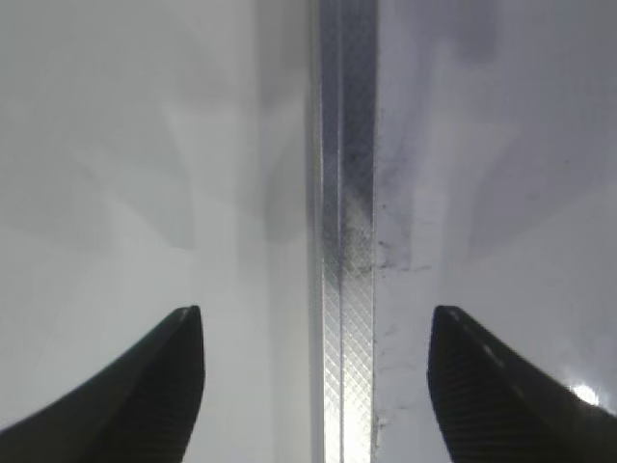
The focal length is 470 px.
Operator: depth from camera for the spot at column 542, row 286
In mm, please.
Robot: About 161 mm.
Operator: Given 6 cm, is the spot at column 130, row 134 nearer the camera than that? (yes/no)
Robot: No.
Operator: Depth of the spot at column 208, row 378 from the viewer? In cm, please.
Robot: About 15.6 cm.
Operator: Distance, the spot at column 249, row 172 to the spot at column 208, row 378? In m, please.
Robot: About 0.070 m.
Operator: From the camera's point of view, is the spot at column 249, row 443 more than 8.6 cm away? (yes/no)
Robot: Yes.
